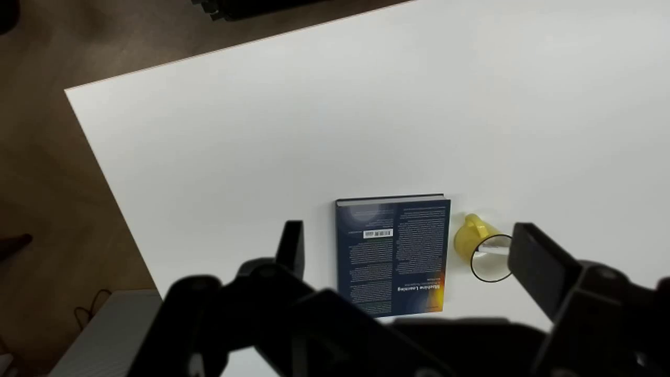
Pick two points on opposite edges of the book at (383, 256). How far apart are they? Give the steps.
Physical span ≈ 21.1 cm
Edges: (336, 258), (446, 254)
Span in pixels = √((446 − 336)² + (258 − 254)²) = 110 px
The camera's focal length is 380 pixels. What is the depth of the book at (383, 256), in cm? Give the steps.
Distance = focal length × physical span ÷ span in pixels = 380 × 21.1 ÷ 110 = 72.9 cm
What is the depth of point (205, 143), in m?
0.651
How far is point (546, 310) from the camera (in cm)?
13.4
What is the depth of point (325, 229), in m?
0.728
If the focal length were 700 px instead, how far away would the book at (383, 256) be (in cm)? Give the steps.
Distance = focal length × physical span ÷ span in pixels = 700 × 21.1 ÷ 110 = 134.3 cm
